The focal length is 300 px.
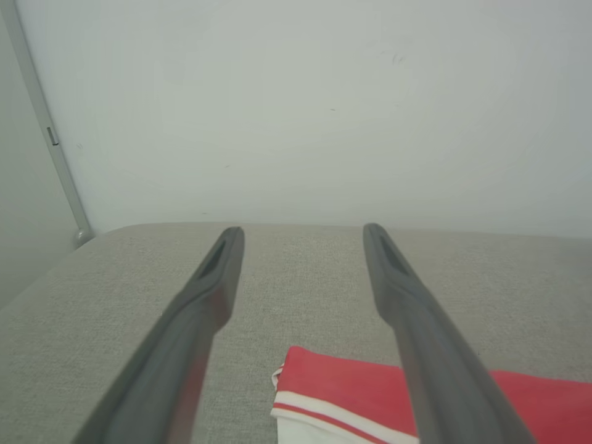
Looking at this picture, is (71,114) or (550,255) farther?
(71,114)

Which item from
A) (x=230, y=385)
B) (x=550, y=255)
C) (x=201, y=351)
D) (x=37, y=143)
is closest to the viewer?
(x=201, y=351)

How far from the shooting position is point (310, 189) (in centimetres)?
64.0

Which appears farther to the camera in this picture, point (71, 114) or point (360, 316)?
point (71, 114)

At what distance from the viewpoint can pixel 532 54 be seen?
476 millimetres

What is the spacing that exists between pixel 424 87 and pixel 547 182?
1.101 feet

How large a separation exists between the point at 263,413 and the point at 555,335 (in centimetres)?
28.0

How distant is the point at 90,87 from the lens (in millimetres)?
585

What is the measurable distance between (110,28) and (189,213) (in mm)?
372

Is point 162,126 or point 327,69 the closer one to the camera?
point 327,69

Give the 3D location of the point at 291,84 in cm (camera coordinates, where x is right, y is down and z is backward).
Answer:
(-0.8, -25.1, -54.6)

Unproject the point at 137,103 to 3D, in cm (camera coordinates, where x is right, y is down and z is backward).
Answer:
(-30.3, -22.8, -59.1)

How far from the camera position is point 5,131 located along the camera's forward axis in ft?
1.725

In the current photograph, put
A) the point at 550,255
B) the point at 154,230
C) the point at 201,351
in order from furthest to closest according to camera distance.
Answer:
the point at 154,230, the point at 550,255, the point at 201,351

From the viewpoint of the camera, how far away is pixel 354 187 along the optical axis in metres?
0.626

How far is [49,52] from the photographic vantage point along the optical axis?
55.9cm

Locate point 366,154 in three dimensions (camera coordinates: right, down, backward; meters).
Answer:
(0.140, -0.135, -0.591)

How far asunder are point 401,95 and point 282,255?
14.46 inches

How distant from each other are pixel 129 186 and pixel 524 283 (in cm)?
73.7

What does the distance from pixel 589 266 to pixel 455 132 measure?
1.017 feet

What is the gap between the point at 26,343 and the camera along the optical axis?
0.972 ft

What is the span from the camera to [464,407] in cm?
5.1

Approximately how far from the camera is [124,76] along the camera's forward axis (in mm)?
568
